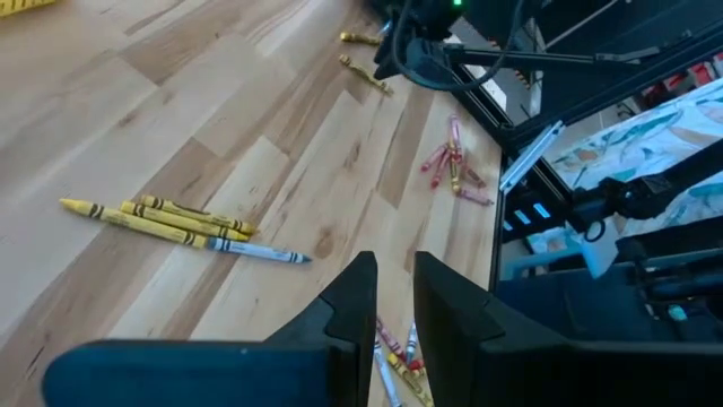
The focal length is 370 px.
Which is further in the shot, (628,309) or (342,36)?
(628,309)

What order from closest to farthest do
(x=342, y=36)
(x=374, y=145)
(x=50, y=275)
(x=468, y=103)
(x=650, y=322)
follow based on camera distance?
1. (x=50, y=275)
2. (x=374, y=145)
3. (x=342, y=36)
4. (x=468, y=103)
5. (x=650, y=322)

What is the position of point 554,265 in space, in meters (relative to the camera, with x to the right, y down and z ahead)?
(0.635, 0.196, 1.215)

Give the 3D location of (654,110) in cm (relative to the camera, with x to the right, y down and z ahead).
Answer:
(192.0, -63.4, 238.7)

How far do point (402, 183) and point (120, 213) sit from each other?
1.016 feet

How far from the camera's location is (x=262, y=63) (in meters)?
0.39

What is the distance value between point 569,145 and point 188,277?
3.04 m

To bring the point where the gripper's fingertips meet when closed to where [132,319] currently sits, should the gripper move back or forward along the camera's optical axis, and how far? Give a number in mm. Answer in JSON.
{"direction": "forward", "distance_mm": 129}

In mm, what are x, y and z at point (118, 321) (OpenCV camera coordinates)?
(-158, 74, 233)

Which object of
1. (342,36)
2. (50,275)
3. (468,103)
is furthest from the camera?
(468,103)

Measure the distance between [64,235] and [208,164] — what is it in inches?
4.42

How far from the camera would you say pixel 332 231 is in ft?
1.21

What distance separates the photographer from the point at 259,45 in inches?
15.44

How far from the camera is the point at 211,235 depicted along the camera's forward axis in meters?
0.29

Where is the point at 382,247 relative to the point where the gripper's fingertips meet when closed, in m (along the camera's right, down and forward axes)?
(0.010, 0.026, 0.297)

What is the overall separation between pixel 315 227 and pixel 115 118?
0.19 m

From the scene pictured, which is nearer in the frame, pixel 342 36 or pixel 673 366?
pixel 673 366

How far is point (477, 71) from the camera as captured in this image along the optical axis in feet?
2.31

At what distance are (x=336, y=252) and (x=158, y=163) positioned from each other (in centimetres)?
17.3

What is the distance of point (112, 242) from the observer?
0.25 m

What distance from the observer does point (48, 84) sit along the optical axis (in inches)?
9.97

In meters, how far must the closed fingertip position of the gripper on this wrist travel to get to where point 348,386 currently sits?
0.06

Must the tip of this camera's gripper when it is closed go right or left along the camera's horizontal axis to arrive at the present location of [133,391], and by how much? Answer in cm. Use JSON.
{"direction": "left", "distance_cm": 3.3}

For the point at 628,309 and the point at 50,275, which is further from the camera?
the point at 628,309

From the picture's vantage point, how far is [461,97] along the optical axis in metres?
0.65

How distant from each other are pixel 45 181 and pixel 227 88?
0.17 metres

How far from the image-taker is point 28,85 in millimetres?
246
